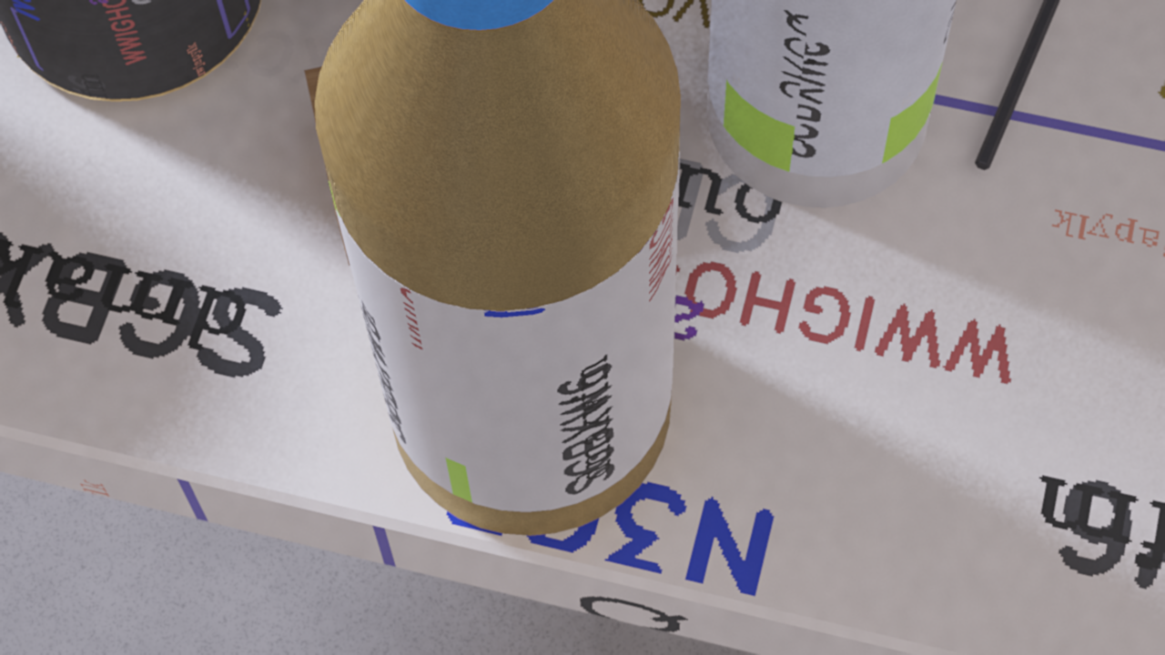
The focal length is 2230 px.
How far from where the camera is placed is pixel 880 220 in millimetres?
528

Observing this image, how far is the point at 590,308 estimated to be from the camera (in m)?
0.401

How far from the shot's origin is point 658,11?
1.820ft

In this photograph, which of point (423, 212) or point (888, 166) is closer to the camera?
point (423, 212)

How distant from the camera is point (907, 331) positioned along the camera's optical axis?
0.515 metres

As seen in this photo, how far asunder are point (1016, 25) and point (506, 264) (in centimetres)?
22.0

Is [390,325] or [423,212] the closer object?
[423,212]

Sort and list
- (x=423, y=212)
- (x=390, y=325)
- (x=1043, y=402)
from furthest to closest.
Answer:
(x=1043, y=402), (x=390, y=325), (x=423, y=212)

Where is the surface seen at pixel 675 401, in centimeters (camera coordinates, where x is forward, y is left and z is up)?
(50.9, -2.1, -1.7)

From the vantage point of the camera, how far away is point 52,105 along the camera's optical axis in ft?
1.795

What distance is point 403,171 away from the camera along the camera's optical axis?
0.370 m

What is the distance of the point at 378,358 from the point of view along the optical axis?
45.1 cm

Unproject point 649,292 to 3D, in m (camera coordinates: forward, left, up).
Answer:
(0.418, -0.013, 0.007)

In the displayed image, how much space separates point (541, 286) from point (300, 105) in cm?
17.7

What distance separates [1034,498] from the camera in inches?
19.56

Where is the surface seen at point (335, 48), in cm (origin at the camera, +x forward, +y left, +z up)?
(38.8, 4.3, 4.9)

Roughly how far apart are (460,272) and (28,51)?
19.9 centimetres

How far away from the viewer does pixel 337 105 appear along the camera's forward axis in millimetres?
380

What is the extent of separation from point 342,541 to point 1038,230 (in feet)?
0.586

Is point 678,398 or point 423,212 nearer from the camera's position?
point 423,212

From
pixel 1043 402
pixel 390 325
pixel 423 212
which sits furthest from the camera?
pixel 1043 402

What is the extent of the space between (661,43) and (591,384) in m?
0.074

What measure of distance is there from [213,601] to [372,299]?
3.464 ft
